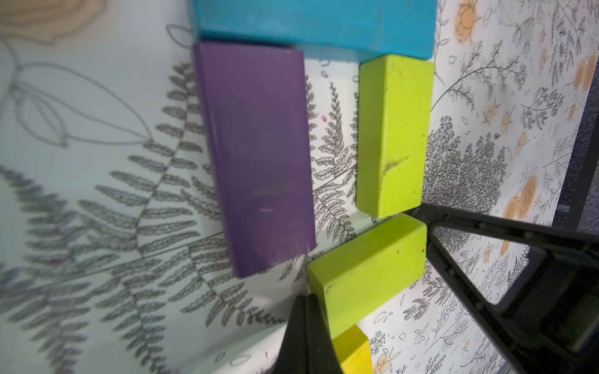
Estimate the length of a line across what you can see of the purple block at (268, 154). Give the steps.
Real size ≈ 2.8 cm
Edge pixels: (211, 160), (309, 150)
Size in pixels = √((309 - 211)² + (160 - 150)²) = 99 px
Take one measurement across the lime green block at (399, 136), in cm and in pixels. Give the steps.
Real size ≈ 3.1 cm
Edge pixels: (358, 135), (427, 137)
Size in pixels = √((427 - 358)² + (137 - 135)²) = 69 px
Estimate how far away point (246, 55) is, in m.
0.05
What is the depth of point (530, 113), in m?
0.19
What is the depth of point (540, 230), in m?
0.09
